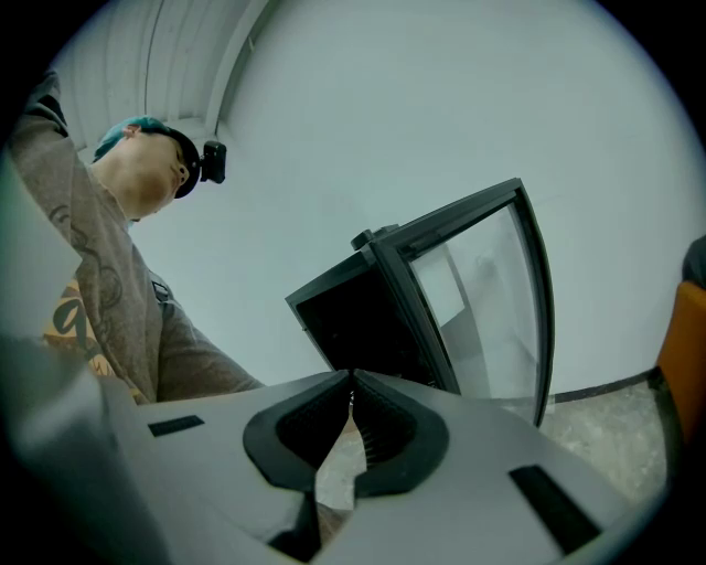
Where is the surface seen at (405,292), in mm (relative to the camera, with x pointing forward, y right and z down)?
(185, 60, 8)

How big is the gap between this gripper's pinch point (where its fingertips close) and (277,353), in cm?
100.6

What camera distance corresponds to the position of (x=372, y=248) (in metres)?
0.18

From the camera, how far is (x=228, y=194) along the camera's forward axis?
3.132ft

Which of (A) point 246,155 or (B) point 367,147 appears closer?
(B) point 367,147

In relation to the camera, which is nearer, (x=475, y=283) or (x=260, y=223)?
(x=475, y=283)

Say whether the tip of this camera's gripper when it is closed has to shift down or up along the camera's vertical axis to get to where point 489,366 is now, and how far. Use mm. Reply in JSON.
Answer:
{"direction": "down", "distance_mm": 303}

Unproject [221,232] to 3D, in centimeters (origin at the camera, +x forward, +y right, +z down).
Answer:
(88.4, -84.5, -34.4)

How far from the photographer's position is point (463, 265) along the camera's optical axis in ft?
1.67

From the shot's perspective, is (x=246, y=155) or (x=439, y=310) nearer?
(x=439, y=310)

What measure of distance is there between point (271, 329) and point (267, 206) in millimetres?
768

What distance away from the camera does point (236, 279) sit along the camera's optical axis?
35.11 inches

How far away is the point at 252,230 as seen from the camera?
1017 millimetres

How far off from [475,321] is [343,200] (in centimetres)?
76.3

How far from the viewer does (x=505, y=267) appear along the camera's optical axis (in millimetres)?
438

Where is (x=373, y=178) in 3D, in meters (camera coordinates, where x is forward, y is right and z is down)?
(0.626, 0.088, -0.451)

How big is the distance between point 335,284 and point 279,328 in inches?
32.37

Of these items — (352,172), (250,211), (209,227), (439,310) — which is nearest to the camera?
(439,310)

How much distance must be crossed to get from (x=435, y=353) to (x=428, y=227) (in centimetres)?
16.0

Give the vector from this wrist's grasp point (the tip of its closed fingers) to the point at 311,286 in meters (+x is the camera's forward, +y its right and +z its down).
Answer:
(0.269, -0.087, -0.051)

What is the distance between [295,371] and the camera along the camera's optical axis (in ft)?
3.15

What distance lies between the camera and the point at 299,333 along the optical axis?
3.421ft

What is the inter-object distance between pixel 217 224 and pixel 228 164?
0.61 metres

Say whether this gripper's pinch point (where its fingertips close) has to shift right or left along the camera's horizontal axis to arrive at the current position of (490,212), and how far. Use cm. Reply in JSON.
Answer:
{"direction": "right", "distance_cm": 23.8}

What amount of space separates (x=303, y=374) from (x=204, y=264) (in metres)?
0.92

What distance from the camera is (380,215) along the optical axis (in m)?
0.68

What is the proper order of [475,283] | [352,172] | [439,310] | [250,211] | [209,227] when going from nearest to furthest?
[439,310] → [475,283] → [352,172] → [209,227] → [250,211]
